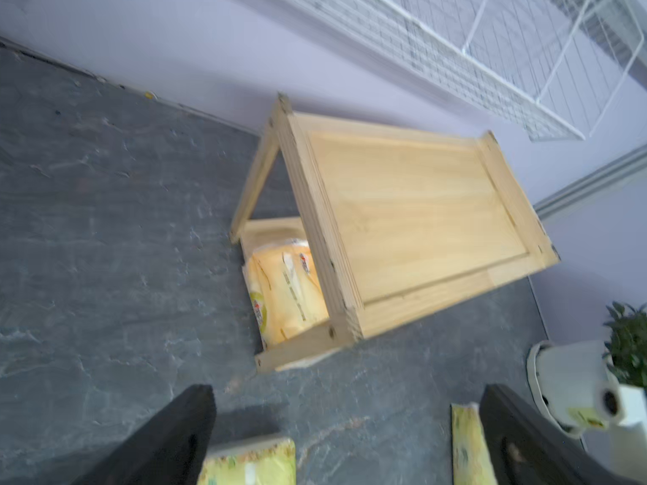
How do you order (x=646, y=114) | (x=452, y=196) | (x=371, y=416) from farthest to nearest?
(x=646, y=114), (x=371, y=416), (x=452, y=196)

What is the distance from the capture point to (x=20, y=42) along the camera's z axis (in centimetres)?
38.5

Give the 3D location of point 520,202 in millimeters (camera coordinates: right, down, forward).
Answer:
(251, -47, 344)

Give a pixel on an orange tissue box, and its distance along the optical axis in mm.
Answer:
[284, 286], 349 mm

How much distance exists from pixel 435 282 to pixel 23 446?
0.374 m

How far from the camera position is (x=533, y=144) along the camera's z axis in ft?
1.865

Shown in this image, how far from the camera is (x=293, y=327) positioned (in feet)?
1.093

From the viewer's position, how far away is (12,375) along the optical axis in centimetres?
27.4

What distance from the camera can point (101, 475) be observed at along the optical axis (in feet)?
0.219

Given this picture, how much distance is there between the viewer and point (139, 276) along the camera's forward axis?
343 mm

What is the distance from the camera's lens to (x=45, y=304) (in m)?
0.301

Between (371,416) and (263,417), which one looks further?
(371,416)

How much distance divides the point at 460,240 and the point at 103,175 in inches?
16.71

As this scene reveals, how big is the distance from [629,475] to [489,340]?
1.051 feet

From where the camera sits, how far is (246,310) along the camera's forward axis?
377 millimetres

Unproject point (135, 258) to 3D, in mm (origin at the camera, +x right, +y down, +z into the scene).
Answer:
(-218, 18, 348)

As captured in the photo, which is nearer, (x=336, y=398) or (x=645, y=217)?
(x=336, y=398)

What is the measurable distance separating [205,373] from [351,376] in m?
0.188
